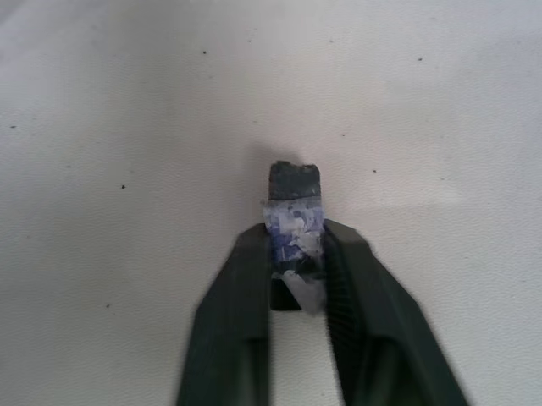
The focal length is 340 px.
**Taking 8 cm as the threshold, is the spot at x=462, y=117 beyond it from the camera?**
yes

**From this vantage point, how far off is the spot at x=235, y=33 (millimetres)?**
around 114 mm

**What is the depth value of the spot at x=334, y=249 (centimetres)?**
around 7.9 cm

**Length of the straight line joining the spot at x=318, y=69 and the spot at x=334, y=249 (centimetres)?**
around 6.5 cm

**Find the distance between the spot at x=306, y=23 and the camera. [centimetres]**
around 11.4 cm

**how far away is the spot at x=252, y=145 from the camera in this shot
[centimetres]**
around 10.8 cm

